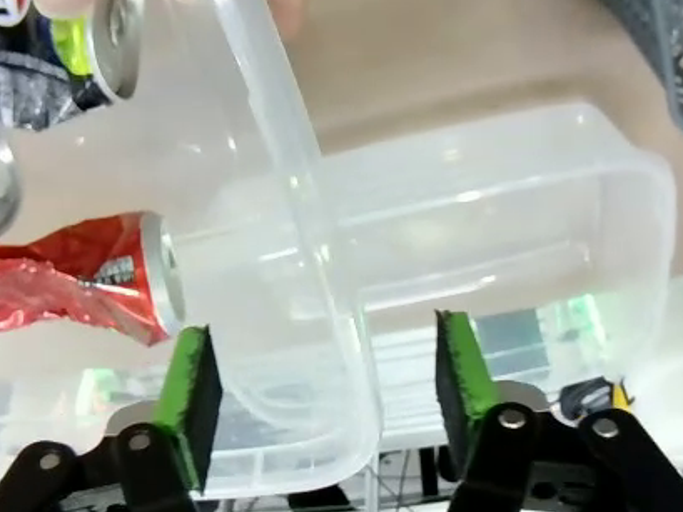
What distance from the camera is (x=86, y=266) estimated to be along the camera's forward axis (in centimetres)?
20.8

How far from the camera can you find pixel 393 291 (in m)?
0.516

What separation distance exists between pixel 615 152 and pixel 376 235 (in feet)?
0.687

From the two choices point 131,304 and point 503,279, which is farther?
point 503,279

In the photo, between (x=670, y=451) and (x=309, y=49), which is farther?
(x=670, y=451)

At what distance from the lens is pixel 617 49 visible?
0.358 m

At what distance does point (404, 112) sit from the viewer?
396 mm

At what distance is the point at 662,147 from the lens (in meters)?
0.410

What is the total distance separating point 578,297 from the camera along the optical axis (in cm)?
52.2

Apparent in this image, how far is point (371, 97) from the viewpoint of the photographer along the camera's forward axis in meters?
0.388

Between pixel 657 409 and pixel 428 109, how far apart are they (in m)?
0.400

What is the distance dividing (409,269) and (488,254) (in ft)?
0.216

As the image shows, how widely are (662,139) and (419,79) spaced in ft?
0.638

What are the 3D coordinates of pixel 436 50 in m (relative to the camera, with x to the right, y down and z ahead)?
(0.061, -0.129, 0.364)

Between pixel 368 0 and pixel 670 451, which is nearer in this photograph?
pixel 368 0

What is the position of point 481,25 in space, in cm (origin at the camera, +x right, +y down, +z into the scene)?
(8.9, -14.2, 35.1)

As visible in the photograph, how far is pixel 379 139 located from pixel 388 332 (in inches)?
8.30

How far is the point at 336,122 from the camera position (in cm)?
40.1

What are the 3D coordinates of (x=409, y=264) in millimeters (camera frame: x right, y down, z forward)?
(56, 7, 495)

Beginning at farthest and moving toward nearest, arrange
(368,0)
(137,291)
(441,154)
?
(441,154)
(368,0)
(137,291)

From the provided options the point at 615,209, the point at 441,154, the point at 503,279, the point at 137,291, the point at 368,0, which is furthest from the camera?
the point at 503,279

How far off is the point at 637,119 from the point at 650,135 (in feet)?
0.068

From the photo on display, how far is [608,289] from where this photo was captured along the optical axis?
487mm
